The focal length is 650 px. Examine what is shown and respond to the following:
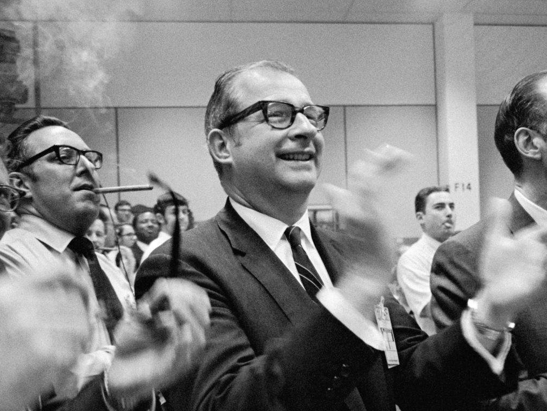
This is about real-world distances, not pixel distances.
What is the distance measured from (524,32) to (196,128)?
375cm

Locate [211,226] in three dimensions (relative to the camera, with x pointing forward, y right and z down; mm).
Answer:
(1267, -114, 41)

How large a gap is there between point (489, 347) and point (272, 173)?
51 centimetres

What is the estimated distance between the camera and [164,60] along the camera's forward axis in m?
6.97

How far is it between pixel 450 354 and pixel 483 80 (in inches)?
256

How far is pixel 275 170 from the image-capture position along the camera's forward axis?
49.7 inches

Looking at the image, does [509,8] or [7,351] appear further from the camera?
[509,8]

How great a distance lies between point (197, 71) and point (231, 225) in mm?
5904

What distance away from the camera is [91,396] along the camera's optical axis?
2.77ft

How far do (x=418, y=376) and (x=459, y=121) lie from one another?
19.7 feet

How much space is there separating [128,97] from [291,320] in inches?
242

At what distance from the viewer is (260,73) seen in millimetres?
1332

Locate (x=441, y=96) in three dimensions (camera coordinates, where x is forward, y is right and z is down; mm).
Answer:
(6933, 1811, -1176)

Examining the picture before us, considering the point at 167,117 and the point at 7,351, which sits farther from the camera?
the point at 167,117

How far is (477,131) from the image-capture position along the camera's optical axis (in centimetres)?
695

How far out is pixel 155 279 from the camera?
43.2 inches

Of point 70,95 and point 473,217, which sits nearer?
point 70,95

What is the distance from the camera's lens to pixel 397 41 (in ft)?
23.3

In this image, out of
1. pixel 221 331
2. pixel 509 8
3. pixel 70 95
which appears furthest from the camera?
pixel 509 8

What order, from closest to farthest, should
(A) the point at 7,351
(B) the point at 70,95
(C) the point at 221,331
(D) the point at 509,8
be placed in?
(A) the point at 7,351 < (C) the point at 221,331 < (B) the point at 70,95 < (D) the point at 509,8

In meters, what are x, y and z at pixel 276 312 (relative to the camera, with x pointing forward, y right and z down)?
(1.12, 0.01, 0.18)

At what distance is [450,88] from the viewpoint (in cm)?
681

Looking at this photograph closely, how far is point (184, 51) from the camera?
698 cm
